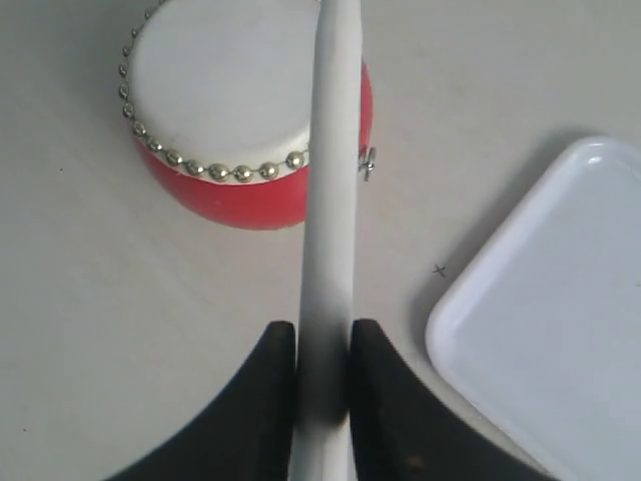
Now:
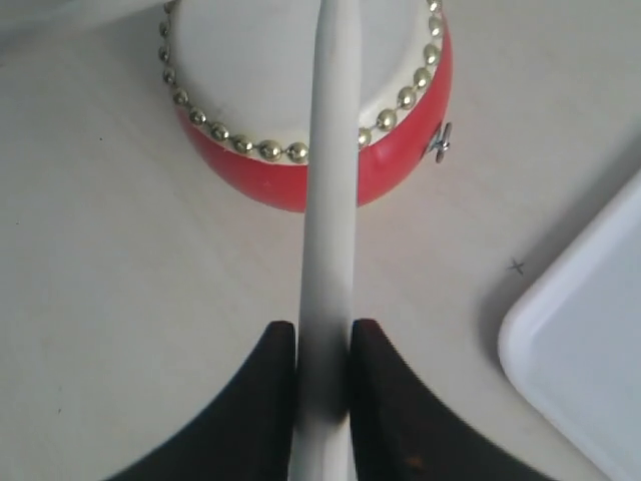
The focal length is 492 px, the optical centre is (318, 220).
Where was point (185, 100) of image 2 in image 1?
[143, 132]
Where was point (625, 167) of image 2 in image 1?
[524, 183]
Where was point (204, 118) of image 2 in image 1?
[160, 146]
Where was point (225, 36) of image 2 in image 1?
[177, 76]
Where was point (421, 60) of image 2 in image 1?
hidden
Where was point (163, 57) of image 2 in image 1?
[122, 94]
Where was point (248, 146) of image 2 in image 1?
[200, 169]
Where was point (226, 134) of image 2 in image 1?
[180, 160]
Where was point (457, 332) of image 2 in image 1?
[390, 330]
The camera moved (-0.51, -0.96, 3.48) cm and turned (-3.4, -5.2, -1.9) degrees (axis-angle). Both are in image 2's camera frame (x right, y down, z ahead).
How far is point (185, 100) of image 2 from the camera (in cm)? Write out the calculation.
In image 1: (143, 132)
Lens distortion: small
With the camera's turn undone = (143, 132) rotated by (3.4, 5.2, 1.9) degrees = (193, 99)
Shift in x = 193 - 185 = 8 px, too small to triangulate
Depth ~ 21.3 cm
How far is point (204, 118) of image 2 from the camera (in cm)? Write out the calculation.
In image 1: (160, 146)
Lens distortion: small
With the camera's turn undone = (160, 146) rotated by (3.4, 5.2, 1.9) degrees = (210, 114)
Shift in x = 210 - 204 = 6 px, too small to triangulate
Depth ~ 21.1 cm
